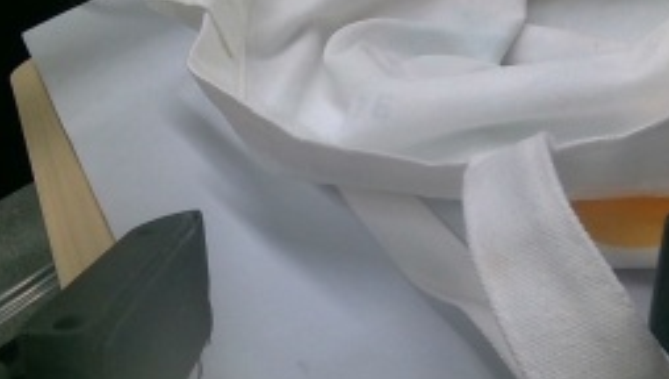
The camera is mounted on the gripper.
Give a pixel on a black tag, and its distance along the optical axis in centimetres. I can't find the black tag in this picture.
